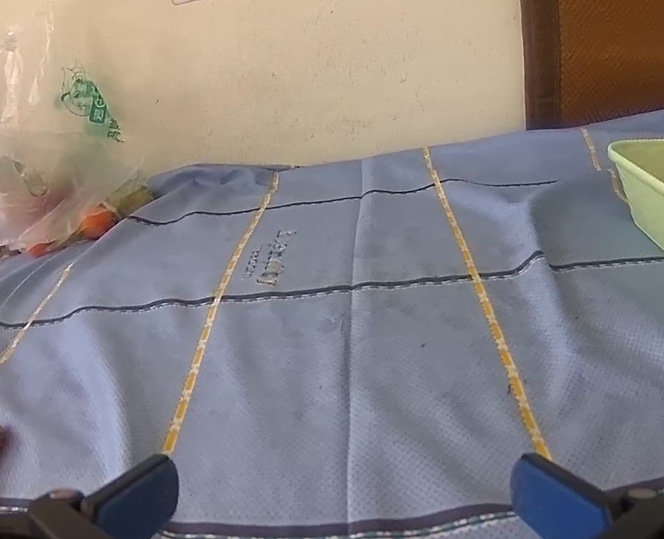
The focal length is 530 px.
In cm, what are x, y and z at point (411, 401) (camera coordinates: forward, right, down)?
(22.3, 3.4, 5.7)

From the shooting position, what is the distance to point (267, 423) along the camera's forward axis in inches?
8.84

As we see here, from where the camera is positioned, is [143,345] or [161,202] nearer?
[143,345]

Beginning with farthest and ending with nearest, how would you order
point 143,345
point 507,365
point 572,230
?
point 572,230 → point 143,345 → point 507,365

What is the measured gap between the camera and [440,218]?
388 millimetres

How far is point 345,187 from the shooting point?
1.602ft

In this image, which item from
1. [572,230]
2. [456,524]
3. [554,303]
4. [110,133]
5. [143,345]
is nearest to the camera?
[456,524]

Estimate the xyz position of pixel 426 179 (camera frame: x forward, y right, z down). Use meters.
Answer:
(0.462, 0.083, -0.081)

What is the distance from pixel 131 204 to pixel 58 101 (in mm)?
138

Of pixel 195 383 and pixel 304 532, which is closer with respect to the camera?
pixel 304 532

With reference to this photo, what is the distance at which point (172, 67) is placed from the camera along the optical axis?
50.8 centimetres

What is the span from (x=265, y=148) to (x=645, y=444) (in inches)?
18.36

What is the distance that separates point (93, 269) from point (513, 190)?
13.74 inches

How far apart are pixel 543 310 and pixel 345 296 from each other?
11.2cm

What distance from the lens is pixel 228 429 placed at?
0.225 metres

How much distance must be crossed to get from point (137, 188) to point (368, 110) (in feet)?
0.821

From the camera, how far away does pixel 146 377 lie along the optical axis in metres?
0.265

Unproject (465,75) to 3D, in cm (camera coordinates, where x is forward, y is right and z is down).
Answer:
(50.0, 13.2, -19.9)

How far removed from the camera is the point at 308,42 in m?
0.495

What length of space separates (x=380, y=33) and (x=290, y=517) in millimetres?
451

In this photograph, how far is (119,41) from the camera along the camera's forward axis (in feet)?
1.614

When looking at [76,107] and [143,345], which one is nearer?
[143,345]

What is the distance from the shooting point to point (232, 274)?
1.162 feet
